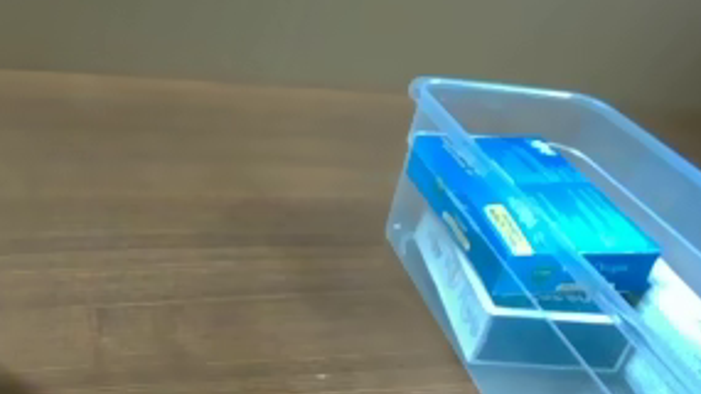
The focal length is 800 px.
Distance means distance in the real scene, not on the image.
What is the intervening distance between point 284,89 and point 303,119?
5.1 cm

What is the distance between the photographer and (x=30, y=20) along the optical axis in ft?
1.807

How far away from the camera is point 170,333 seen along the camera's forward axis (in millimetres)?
375

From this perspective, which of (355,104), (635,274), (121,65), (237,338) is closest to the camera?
(237,338)

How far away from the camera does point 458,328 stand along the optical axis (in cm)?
42.0

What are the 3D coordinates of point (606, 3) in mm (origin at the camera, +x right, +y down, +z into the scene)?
(221, -171, 745)

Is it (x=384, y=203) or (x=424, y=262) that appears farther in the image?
(x=384, y=203)

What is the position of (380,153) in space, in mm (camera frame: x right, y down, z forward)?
(19, -32, 604)

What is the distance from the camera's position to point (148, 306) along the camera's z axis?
1.264 feet

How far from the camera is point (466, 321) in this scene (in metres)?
0.414

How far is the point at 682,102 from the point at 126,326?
666 millimetres

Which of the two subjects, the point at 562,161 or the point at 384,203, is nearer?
the point at 562,161

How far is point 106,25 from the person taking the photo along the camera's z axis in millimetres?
576

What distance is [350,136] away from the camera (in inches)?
24.30

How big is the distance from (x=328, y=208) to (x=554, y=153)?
5.43 inches

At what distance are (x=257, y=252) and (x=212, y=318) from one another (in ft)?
0.221

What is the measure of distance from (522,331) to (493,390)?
0.114 feet

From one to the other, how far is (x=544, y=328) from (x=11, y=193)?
28.9 centimetres

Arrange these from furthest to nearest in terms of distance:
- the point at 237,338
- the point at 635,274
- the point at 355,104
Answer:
the point at 355,104 → the point at 635,274 → the point at 237,338

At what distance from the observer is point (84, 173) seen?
1.549 ft

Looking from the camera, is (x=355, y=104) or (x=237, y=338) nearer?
(x=237, y=338)

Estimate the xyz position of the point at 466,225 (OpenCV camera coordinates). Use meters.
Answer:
(0.055, 0.014, 0.417)

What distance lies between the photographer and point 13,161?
46.1cm
